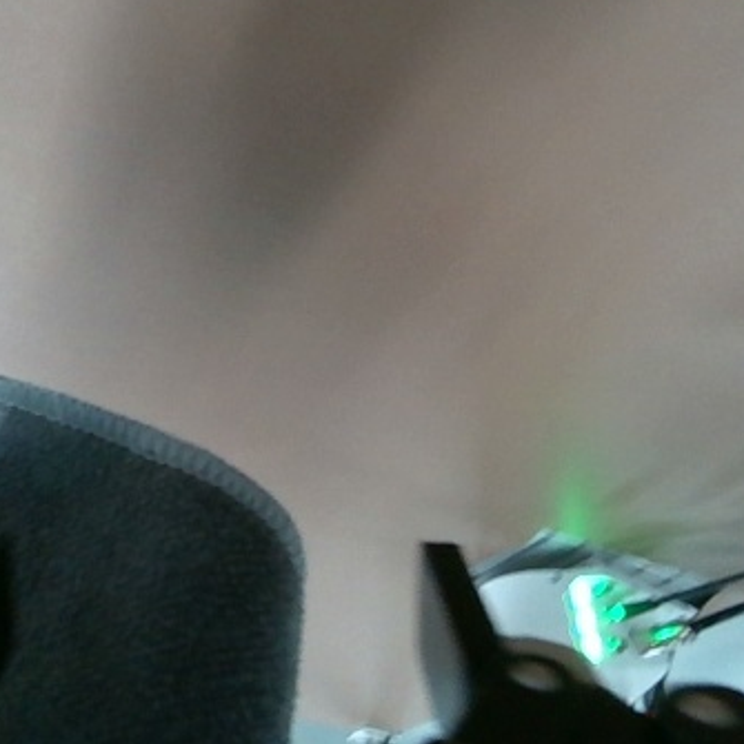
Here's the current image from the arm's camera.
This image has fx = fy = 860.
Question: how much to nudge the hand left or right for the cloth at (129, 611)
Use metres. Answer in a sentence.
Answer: The TCP must translate sideways to align with the cloth at (129, 611), by 0.015 metres to the left.

